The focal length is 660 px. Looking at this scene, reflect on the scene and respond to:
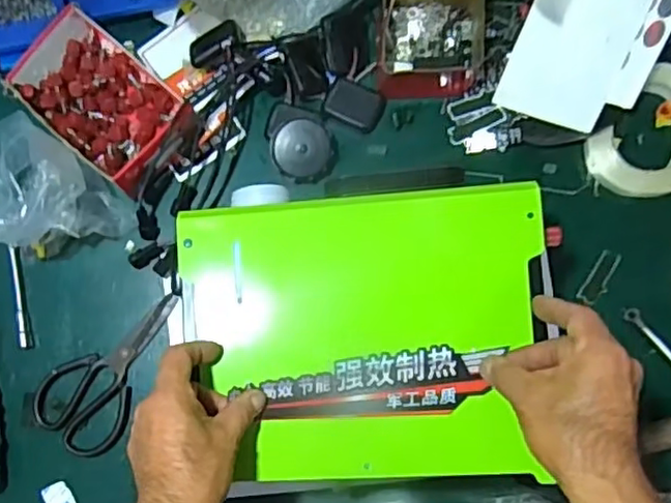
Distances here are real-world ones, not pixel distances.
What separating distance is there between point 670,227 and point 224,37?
1.594 feet

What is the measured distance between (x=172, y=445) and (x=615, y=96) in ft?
1.760

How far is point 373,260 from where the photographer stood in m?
0.579

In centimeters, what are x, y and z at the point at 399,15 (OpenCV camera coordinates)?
(5.9, -23.9, 73.7)

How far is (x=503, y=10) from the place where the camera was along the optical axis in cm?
74.5

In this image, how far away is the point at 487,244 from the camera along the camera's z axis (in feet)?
1.862

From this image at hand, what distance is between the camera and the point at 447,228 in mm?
577

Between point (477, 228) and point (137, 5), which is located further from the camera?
point (137, 5)

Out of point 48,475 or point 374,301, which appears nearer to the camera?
point 374,301

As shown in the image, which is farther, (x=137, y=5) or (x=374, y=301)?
(x=137, y=5)

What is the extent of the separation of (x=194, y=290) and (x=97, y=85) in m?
0.293

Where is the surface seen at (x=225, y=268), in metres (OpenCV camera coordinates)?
(-0.098, 0.016, 0.566)

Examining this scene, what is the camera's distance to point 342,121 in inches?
28.67

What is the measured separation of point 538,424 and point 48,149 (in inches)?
20.17

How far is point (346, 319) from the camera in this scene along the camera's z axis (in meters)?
0.570

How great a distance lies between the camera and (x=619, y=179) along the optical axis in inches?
27.93

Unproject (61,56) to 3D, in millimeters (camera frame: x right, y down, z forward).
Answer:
(-300, -210, 710)

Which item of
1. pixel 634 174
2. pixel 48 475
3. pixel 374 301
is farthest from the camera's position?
pixel 634 174

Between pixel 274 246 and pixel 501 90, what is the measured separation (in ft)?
0.984

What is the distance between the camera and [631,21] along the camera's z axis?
27.41 inches

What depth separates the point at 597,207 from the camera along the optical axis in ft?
2.331

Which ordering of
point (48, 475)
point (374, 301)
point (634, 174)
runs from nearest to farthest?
point (374, 301)
point (48, 475)
point (634, 174)

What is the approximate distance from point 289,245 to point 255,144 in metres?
0.188
